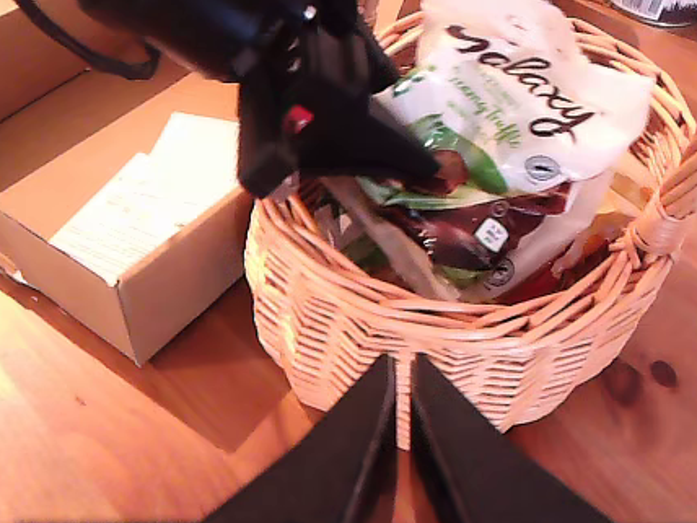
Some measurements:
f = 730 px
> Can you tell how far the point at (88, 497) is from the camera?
Around 0.335 metres
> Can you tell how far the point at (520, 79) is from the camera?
Around 0.273 metres
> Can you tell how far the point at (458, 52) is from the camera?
Around 0.280 metres
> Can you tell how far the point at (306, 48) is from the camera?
Around 0.246 metres
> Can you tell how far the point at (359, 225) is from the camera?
Around 0.302 metres
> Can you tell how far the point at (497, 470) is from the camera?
Around 0.090 metres
